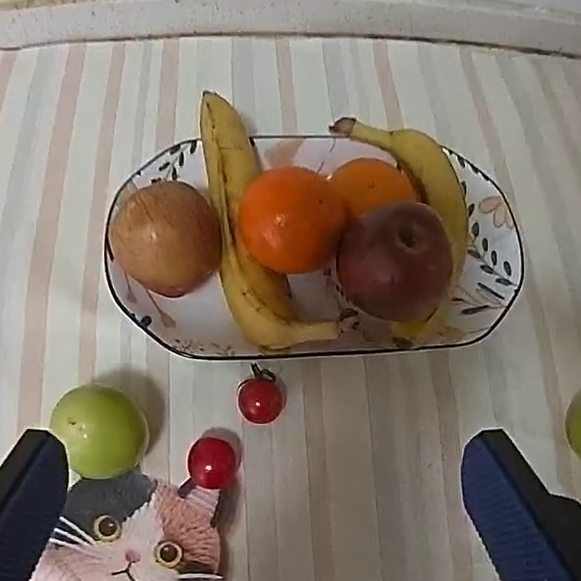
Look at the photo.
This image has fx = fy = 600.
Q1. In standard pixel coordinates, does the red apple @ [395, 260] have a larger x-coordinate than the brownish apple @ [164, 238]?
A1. yes

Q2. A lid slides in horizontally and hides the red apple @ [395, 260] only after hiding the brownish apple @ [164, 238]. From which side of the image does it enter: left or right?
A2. left

